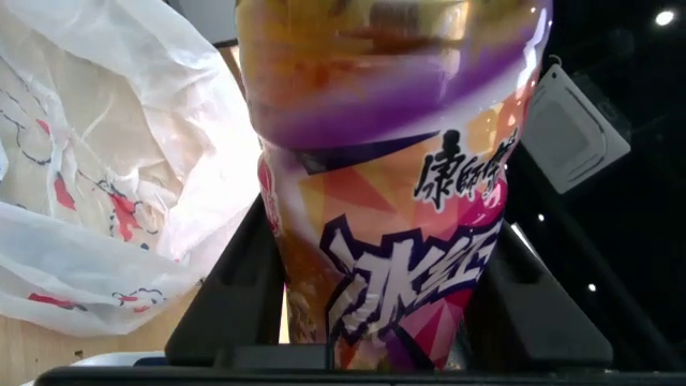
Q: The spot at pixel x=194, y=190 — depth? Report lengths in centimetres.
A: about 35.9 cm
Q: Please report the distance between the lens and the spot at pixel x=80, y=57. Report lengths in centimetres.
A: about 30.6 cm
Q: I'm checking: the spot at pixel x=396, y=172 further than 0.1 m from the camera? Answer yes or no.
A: no
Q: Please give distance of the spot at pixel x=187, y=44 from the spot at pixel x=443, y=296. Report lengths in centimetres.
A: about 36.9 cm
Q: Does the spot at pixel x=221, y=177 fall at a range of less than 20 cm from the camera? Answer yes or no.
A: no
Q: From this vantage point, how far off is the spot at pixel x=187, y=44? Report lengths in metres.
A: about 0.352 m
